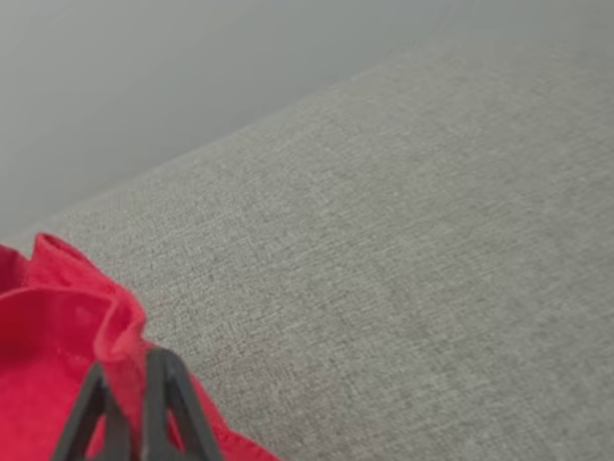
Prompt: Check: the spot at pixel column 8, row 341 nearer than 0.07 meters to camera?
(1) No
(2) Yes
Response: 1

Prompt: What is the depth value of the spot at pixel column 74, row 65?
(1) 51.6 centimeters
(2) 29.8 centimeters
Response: 1

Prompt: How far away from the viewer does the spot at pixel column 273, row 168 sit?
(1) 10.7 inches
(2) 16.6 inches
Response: 1

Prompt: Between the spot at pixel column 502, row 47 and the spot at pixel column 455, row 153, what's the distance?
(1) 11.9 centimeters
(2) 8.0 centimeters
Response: 2

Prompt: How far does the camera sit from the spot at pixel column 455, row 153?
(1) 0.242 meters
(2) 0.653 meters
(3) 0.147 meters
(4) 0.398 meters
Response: 1

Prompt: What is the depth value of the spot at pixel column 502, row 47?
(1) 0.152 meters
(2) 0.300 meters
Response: 2

